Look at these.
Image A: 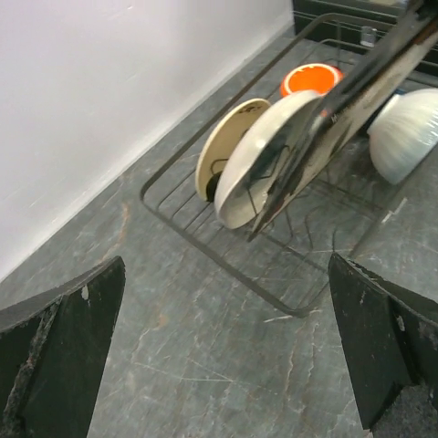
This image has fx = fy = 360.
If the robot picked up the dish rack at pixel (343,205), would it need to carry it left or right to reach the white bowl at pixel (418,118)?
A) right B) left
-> A
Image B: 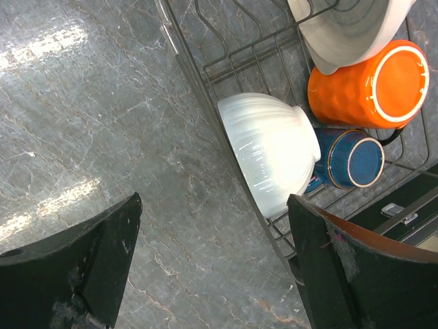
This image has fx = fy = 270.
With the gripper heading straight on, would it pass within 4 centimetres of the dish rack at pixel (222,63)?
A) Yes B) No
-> A
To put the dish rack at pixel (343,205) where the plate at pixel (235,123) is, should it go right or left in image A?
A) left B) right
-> A
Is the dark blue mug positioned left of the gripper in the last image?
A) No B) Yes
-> A
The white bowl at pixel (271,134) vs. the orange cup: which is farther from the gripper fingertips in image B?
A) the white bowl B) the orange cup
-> B
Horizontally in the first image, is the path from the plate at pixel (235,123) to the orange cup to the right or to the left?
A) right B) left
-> A
